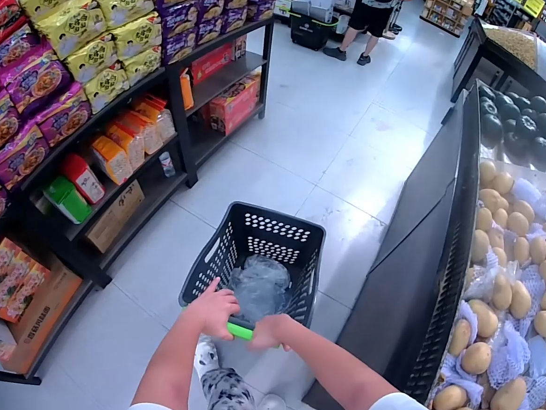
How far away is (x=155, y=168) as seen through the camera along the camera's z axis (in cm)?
158.0

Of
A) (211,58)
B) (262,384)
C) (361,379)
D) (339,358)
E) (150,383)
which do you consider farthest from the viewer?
(211,58)

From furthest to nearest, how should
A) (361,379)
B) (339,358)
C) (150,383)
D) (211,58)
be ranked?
(211,58)
(339,358)
(361,379)
(150,383)

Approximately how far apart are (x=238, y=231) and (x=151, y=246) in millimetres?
629

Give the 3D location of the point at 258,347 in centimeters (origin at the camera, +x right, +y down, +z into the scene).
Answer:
(-2.9, 27.2, 50.3)

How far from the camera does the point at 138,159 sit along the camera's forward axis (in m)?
1.178

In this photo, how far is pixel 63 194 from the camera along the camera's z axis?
0.920 metres

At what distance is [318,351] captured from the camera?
38.9cm

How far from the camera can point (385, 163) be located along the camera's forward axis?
198.9cm

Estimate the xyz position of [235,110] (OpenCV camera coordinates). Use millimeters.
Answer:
(-236, -593, 1720)

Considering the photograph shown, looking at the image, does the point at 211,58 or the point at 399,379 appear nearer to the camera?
the point at 399,379

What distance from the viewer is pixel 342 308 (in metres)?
1.362

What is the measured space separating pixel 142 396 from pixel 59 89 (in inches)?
35.43

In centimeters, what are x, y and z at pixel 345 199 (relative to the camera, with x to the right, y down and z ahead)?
(45.7, -3.8, 177.8)

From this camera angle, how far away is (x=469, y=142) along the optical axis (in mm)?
883

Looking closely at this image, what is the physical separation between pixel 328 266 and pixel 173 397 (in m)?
1.356

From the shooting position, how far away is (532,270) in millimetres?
479

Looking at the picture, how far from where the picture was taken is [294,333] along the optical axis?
454 mm

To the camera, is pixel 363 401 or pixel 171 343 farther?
pixel 171 343

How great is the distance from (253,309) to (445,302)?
83.5cm

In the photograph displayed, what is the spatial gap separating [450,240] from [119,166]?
4.098ft

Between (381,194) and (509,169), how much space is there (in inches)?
46.39

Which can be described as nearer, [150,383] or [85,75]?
[150,383]
